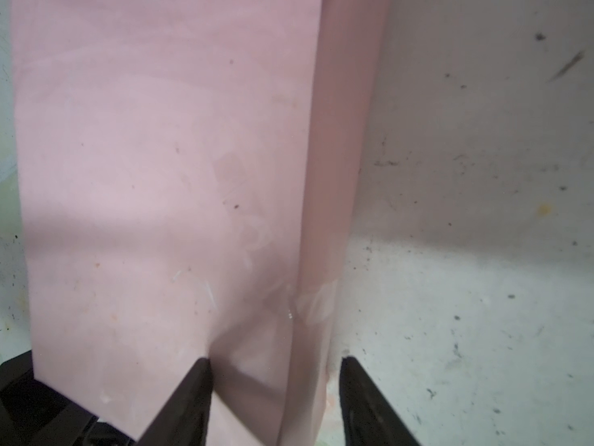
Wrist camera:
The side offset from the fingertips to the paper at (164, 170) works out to 1.4 inches to the left.
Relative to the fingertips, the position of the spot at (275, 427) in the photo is lower.
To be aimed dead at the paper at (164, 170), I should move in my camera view up.
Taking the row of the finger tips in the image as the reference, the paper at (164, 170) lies above it.
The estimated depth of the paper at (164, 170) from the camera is 3.4 inches.
